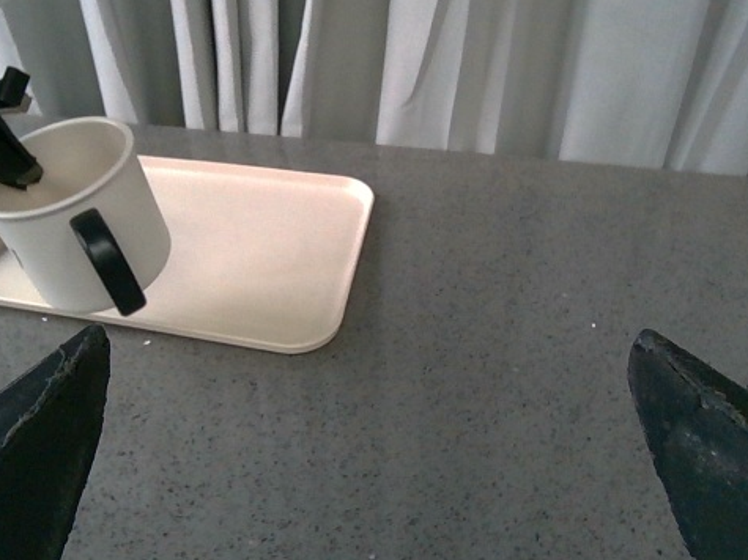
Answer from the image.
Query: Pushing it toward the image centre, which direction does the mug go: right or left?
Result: right
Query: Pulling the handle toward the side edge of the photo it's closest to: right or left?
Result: left
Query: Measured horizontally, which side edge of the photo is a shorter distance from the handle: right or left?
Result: left
